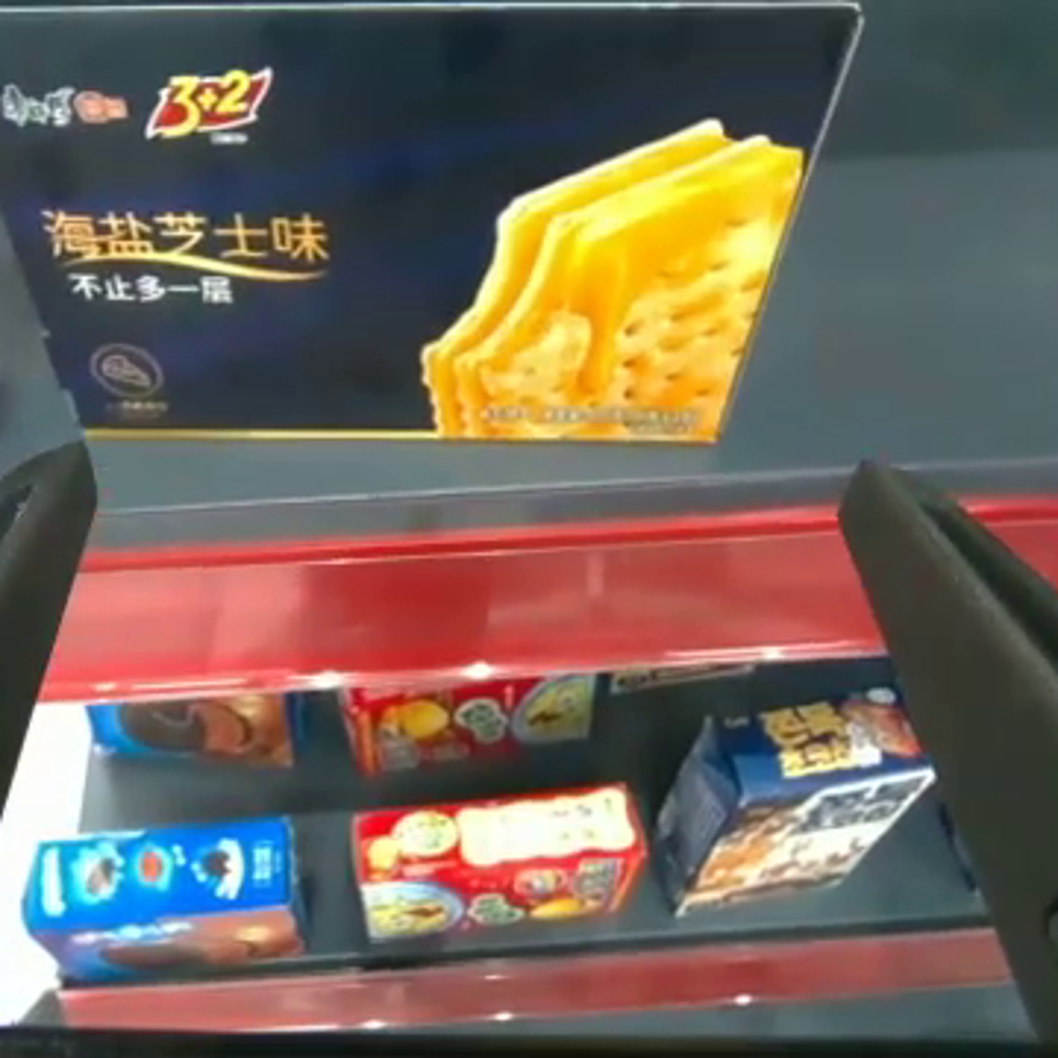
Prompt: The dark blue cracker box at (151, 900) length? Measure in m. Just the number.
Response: 0.140

